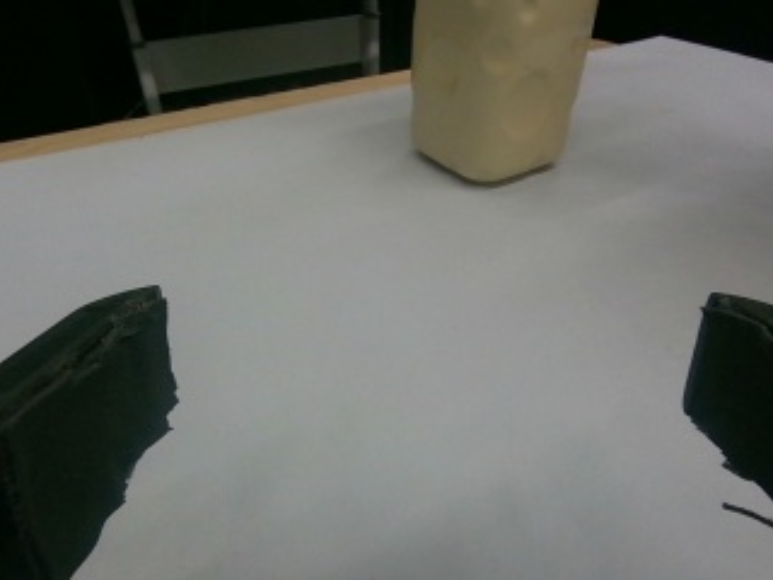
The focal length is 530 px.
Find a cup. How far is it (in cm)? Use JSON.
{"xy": [501, 80], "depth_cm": 28.0}
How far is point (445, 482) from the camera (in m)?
0.170
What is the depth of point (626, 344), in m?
0.219
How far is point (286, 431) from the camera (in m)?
0.186
